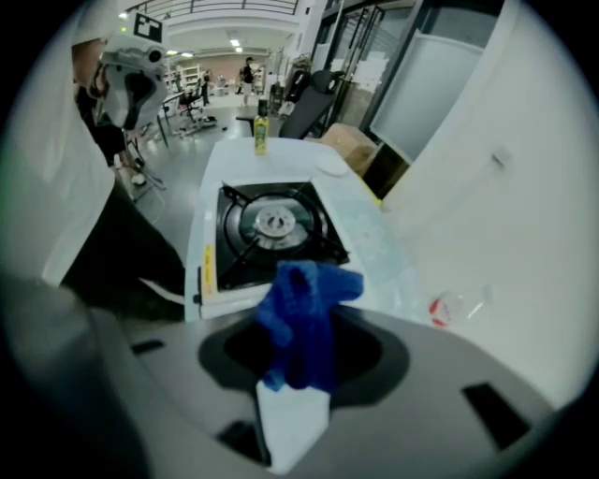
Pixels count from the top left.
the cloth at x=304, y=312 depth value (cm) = 8.3
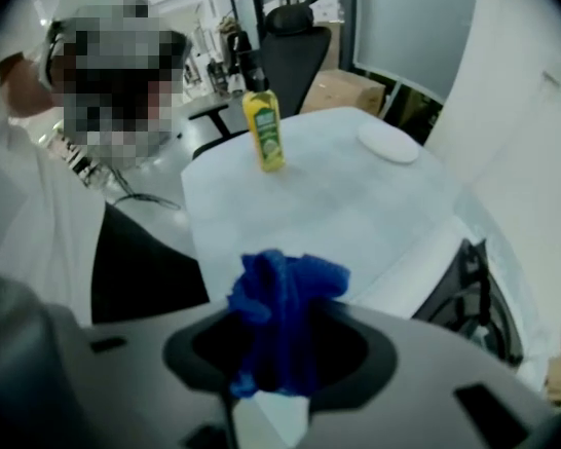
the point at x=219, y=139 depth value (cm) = 84.9
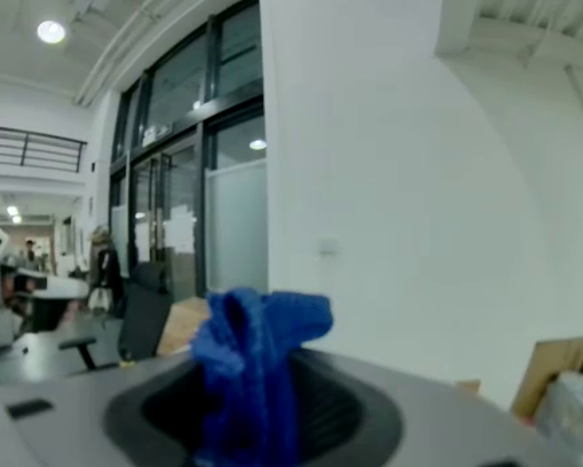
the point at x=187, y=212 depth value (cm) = 204.8
